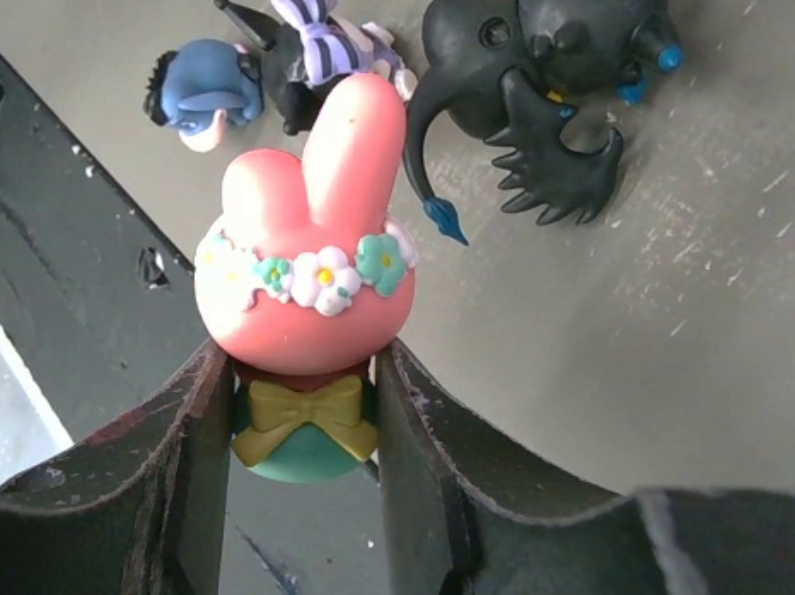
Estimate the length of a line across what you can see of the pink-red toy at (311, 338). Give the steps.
Real size ≈ 6.4 cm
Opposite edges: (296, 158), (323, 477)
Apparent size = √((323 − 296)² + (477 − 158)²) = 320 px
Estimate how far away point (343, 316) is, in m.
0.118
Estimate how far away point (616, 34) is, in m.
0.155
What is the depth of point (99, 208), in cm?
31.8
